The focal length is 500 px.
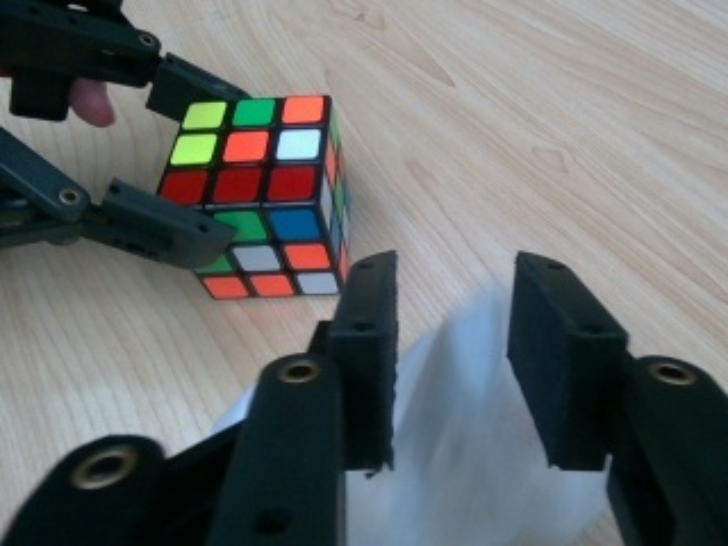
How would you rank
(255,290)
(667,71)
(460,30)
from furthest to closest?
(460,30) → (667,71) → (255,290)

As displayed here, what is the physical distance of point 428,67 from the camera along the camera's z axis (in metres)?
0.283

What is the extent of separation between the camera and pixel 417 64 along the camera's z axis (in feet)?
0.936

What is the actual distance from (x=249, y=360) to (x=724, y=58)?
30.1cm

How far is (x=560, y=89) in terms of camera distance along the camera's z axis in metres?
0.260

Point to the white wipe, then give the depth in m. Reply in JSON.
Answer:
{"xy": [472, 440], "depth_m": 0.165}

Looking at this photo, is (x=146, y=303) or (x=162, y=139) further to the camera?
(x=162, y=139)

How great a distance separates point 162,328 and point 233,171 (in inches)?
3.01

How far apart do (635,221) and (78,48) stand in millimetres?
225

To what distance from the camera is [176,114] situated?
0.201 meters

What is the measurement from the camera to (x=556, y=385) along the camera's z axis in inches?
2.95

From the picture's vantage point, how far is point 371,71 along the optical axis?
0.938 ft

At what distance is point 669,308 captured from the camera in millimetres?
184

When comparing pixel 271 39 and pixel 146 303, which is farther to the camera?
pixel 271 39

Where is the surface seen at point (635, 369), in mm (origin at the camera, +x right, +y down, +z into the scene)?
(38, 14, 66)

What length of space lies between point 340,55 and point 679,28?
20.5 centimetres

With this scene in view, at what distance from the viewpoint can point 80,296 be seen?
219 millimetres

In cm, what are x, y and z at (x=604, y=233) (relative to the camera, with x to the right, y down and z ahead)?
(10.4, -1.7, 20.6)
